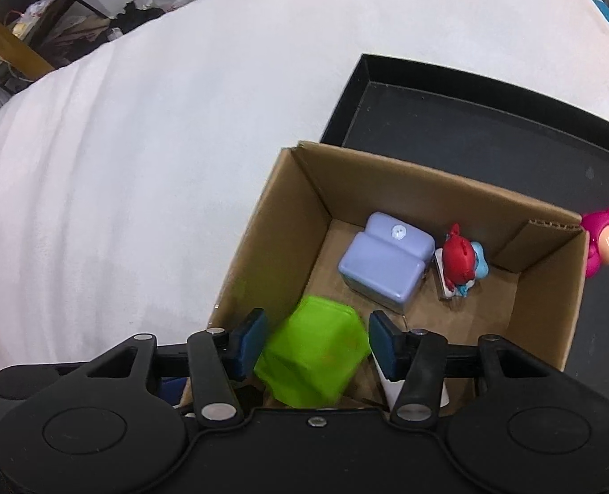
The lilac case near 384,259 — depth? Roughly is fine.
That's 18 cm.
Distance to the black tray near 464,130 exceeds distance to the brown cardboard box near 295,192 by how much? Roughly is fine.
The black tray near 464,130 is 6 cm farther back.
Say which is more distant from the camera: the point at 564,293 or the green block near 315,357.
The more distant is the green block near 315,357.
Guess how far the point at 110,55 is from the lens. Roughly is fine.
Roughly 41 cm.
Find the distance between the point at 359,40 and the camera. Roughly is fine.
The point at 359,40 sits about 29 cm away.
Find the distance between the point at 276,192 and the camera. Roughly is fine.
Maybe 16 cm.
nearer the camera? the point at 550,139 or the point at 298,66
Should be the point at 550,139.
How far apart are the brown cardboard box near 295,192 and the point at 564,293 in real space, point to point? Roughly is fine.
Roughly 15 cm.
